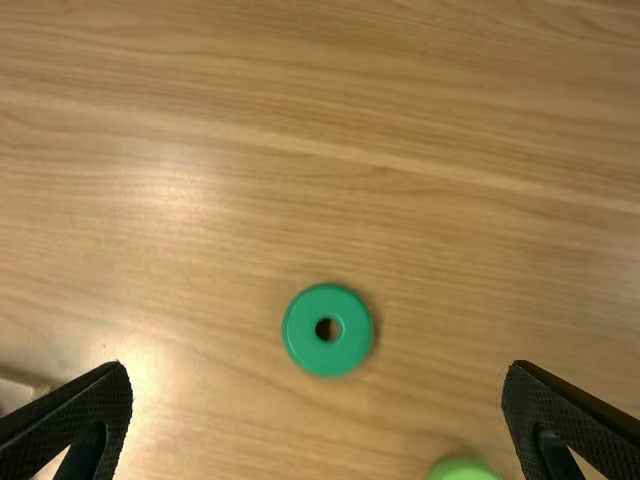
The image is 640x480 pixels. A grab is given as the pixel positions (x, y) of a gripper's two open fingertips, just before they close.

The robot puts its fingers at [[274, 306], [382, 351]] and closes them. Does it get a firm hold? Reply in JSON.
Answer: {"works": true}

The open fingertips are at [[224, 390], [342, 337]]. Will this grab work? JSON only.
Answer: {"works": false, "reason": "finger_hits_object"}

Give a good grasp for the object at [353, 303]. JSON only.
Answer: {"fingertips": [[297, 278], [358, 384]]}

